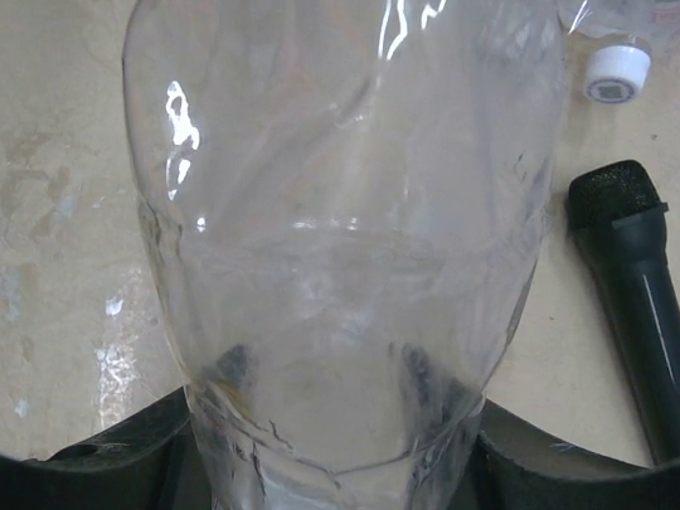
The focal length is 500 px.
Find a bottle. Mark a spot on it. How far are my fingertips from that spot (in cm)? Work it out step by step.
Where the fingertips would meet: at (327, 359), depth ≈ 14.9 cm
Bottle: at (343, 147), depth ≈ 28.8 cm
Ahead = object depth - fingertip depth = 28.8 - 14.9 = 13.9 cm
Right of the fingertips ≈ 0.8 cm
Down from the fingertips ≈ -10.6 cm
Total distance = sqrt(ahead^2 + right^2 + down^2) = sqrt(13.9^2 + 0.8^2 + (-10.6)^2) = 17.5 cm
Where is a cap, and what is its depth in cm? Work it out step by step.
Position in the image: (617, 71)
Opposite edges: (618, 45), (618, 102)
Size in pixels = 102 - 45 = 57 px
Actual size ≈ 2.9 cm
Depth = focal length * actual size / size in pixels = 500 * 2.9 / 57 = 25.4 cm
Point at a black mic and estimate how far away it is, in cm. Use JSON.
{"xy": [617, 222], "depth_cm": 26.2}
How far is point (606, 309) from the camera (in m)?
0.304
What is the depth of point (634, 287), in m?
0.274
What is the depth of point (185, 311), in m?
0.259
